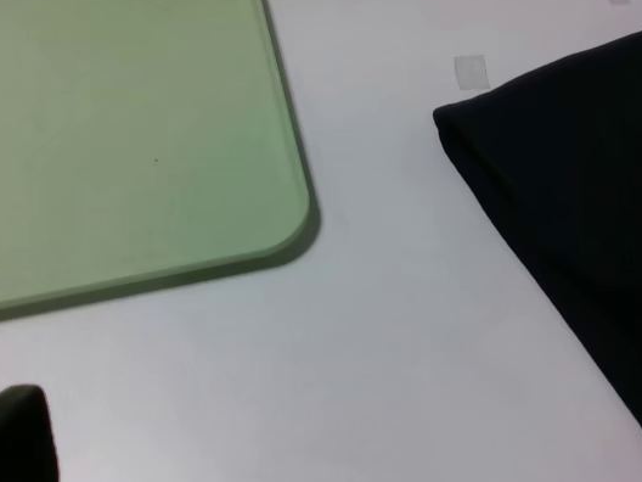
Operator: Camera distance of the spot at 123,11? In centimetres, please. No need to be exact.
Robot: around 49 cm
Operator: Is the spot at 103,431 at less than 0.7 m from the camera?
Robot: yes
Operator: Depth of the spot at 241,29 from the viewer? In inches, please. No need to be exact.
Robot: around 19 in
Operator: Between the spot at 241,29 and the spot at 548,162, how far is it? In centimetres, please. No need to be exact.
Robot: around 21 cm
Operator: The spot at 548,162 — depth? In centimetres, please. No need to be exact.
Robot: around 41 cm
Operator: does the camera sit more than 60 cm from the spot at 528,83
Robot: no
